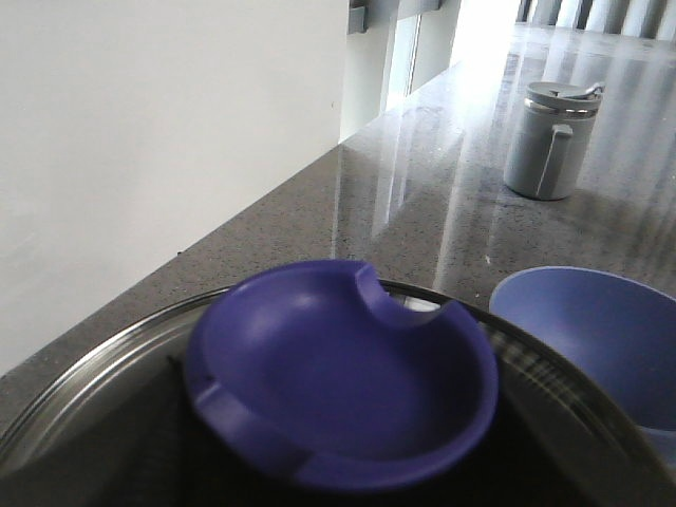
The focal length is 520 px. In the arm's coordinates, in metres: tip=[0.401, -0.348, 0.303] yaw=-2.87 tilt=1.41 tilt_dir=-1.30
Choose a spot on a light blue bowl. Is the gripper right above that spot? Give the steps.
Light blue bowl: at (608, 322)
Where the gripper would land: (336, 380)
Error right in the picture ≈ 0.208 m
Error up in the picture ≈ 0.216 m
Picture right, in the arm's axes = (cos(yaw), sin(yaw)) = (cos(-2.87), sin(-2.87)) = (-0.963, -0.268)
Picture up, in the arm's axes = (-sin(yaw), cos(yaw)) = (0.268, -0.963)
Move = error right * picture right + error up * picture up = 0.208 * (-0.963, -0.268) + 0.216 * (0.268, -0.963) = (-0.142, -0.264) m
Goal = tip + move = (0.401, -0.348) + (-0.142, -0.264) = (0.259, -0.612) m
Length of the move = sqrt((-0.142)^2 + (-0.264)^2) = 0.300 m
Lined up (within 0.02 m)? 0.300 >= 0.02, so no
